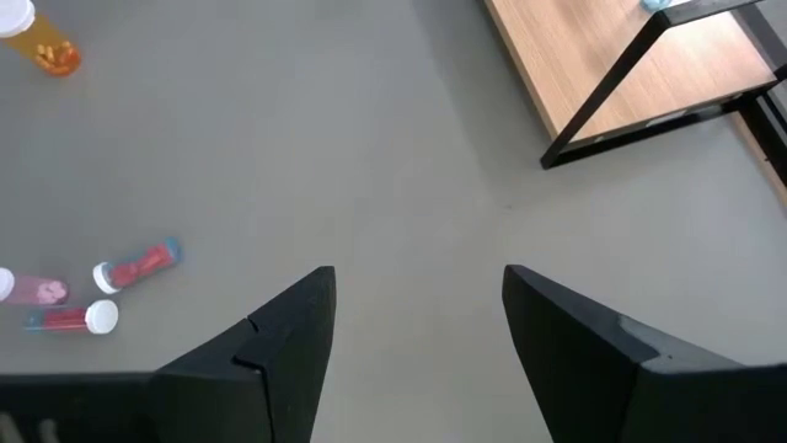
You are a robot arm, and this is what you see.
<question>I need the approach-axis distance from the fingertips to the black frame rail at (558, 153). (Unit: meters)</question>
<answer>0.235 meters</answer>
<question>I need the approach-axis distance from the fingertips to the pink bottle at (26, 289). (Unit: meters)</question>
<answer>0.174 meters</answer>
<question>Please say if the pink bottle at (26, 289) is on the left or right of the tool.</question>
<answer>left</answer>
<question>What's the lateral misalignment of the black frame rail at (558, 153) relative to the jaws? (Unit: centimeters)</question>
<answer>right 12.8 centimeters</answer>
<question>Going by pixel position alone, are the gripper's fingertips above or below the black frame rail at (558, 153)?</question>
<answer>below</answer>
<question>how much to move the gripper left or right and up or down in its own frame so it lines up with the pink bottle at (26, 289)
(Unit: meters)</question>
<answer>left 0.295 meters, down 0.105 meters</answer>
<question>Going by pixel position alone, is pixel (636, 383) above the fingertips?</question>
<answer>no</answer>
